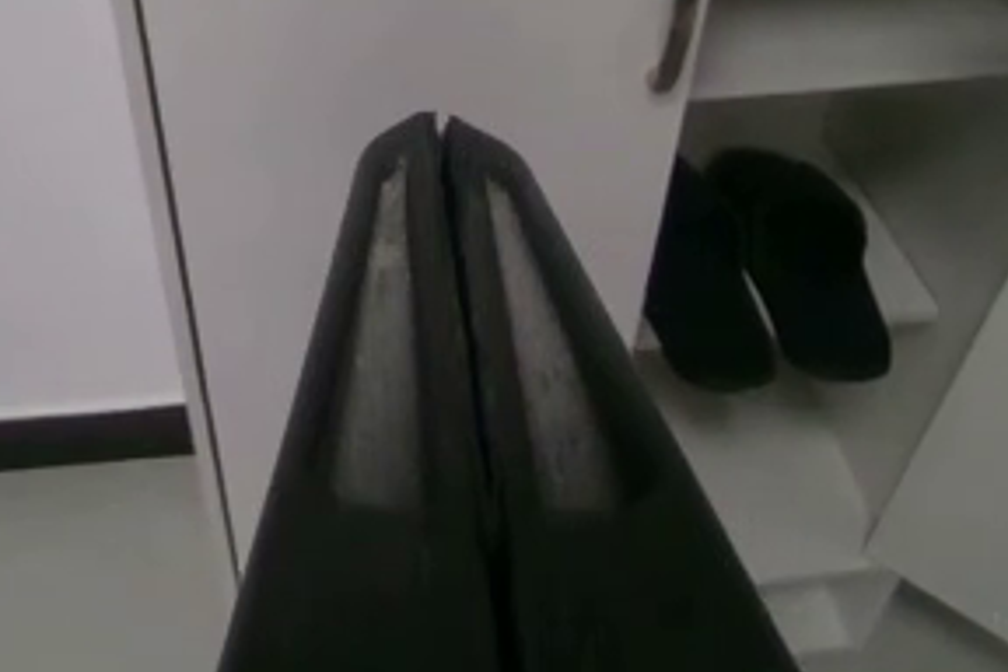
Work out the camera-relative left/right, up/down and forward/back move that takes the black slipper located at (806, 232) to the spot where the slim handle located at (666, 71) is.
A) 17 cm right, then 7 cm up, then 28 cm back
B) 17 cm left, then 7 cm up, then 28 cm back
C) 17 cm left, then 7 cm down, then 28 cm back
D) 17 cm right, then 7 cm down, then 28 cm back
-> B
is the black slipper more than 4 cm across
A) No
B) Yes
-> B
